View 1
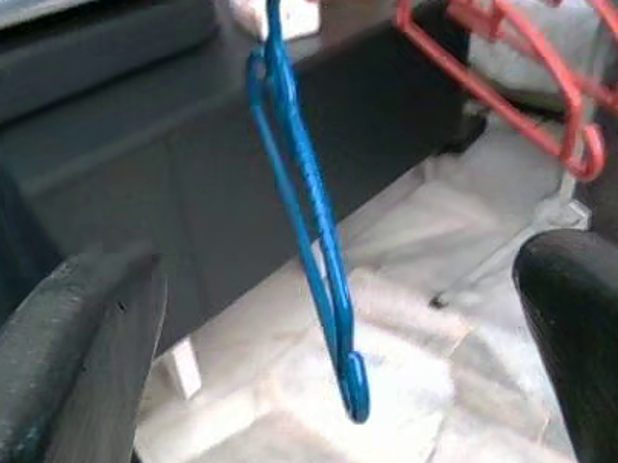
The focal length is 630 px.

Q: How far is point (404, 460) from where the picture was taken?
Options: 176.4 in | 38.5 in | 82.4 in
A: 38.5 in
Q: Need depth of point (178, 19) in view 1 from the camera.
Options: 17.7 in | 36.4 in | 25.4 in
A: 36.4 in
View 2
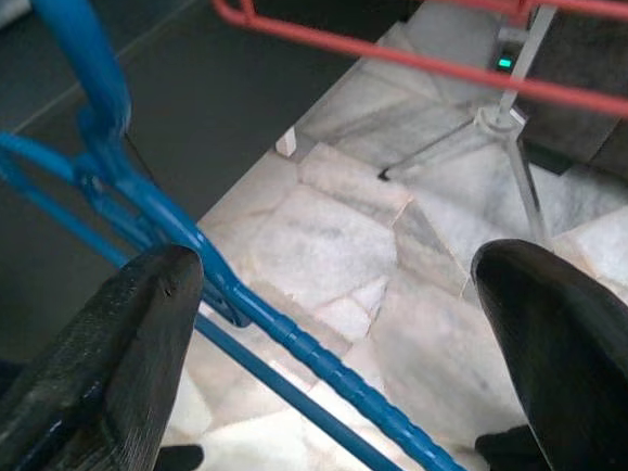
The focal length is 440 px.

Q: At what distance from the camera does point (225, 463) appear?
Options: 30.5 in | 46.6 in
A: 30.5 in
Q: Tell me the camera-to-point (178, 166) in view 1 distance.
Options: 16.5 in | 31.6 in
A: 31.6 in
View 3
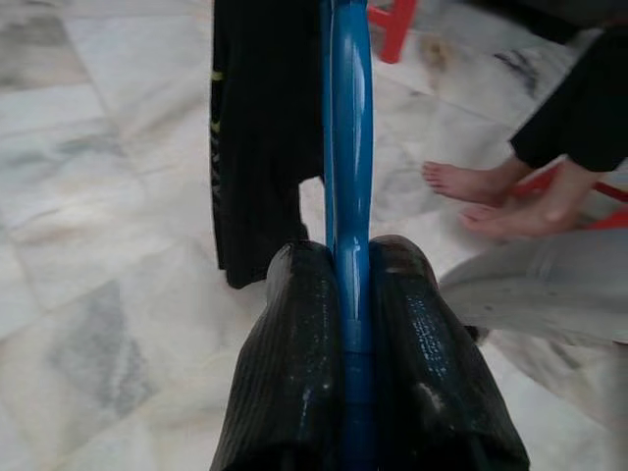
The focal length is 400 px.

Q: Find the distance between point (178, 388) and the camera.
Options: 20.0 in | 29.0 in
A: 29.0 in
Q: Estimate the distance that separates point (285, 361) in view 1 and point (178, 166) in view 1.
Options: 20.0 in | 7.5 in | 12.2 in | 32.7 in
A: 20.0 in
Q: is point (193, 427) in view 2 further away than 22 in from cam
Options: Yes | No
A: Yes
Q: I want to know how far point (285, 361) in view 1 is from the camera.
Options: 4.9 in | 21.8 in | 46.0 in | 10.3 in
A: 46.0 in
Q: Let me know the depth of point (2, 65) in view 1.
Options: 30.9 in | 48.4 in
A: 30.9 in
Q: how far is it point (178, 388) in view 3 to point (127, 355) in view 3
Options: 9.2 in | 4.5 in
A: 4.5 in
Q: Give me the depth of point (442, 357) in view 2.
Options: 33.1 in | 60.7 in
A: 33.1 in
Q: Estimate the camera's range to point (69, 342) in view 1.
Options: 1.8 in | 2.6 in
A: 2.6 in
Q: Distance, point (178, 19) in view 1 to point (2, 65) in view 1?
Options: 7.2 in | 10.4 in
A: 10.4 in
